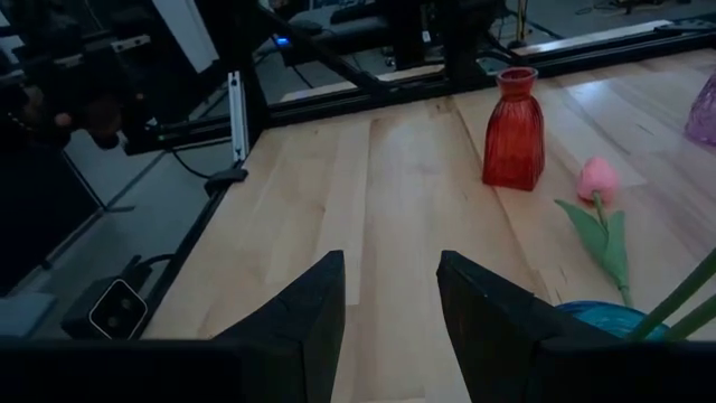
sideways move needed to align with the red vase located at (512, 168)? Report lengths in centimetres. right by 14
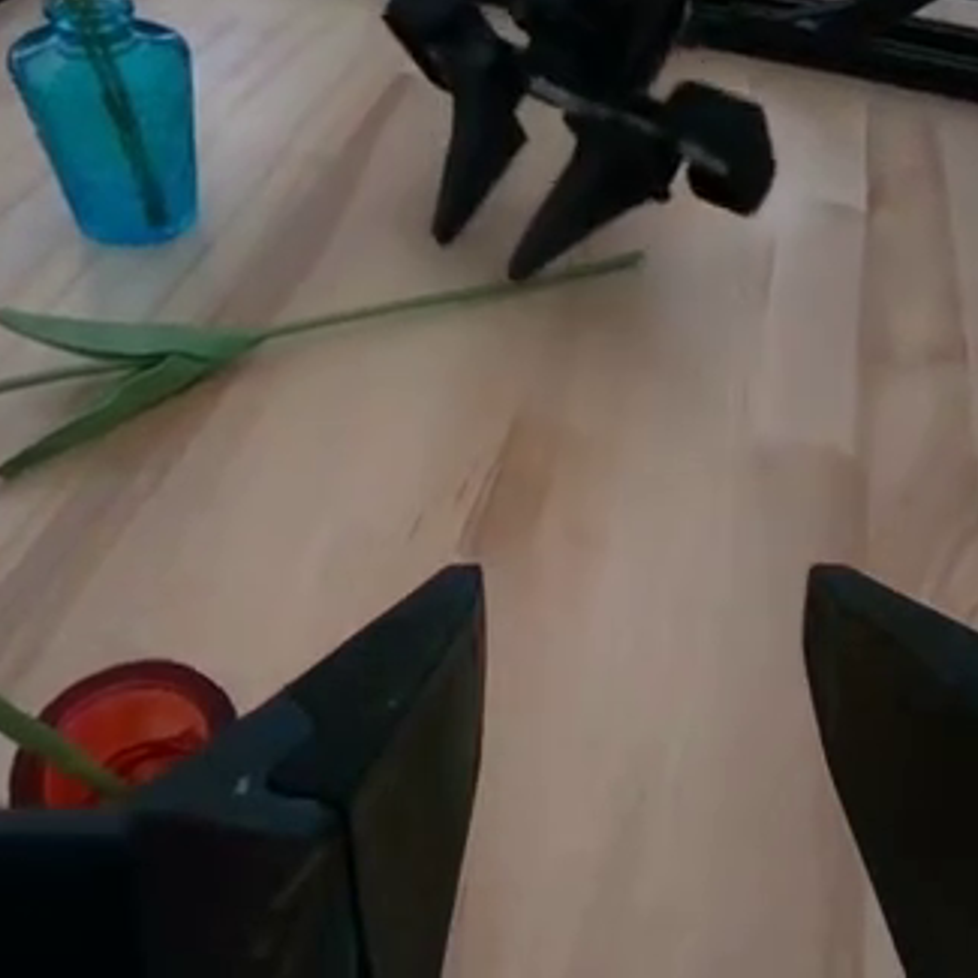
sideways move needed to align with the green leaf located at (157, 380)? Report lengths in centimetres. left by 17
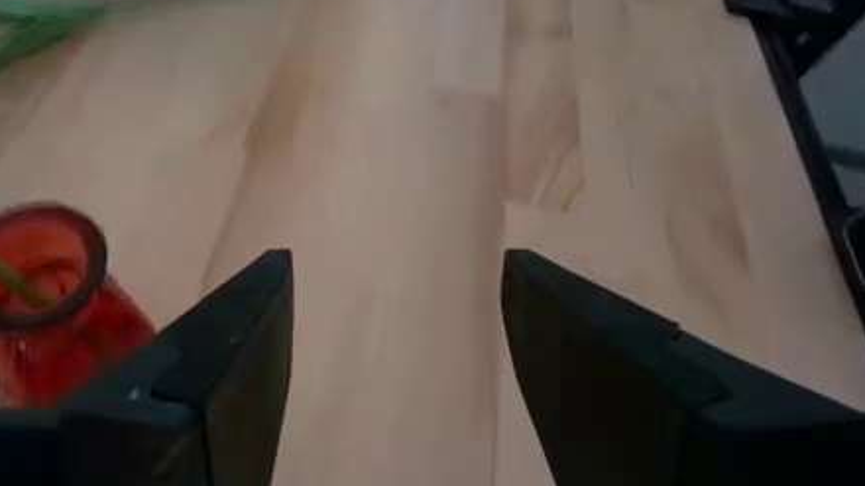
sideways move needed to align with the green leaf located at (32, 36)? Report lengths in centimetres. left by 18
